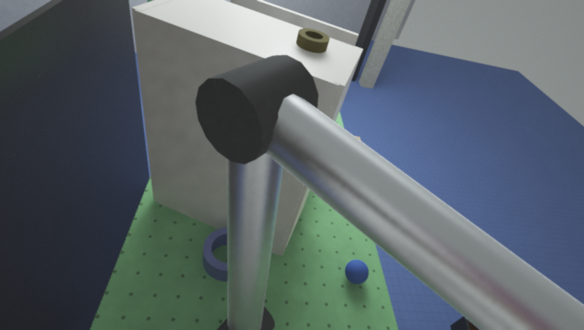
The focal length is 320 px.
Looking at this photo, what's the depth of the ball at (357, 271)? In millimeters, please. Answer in JSON. Answer: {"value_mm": 742}
what depth is the spot at pixel (206, 29) at
In millimeters, please. Answer in JSON. Answer: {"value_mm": 513}
How far does the camera sit from the spot at pixel (403, 183)? In millimeters, please. Answer in JSON. Answer: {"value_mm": 228}
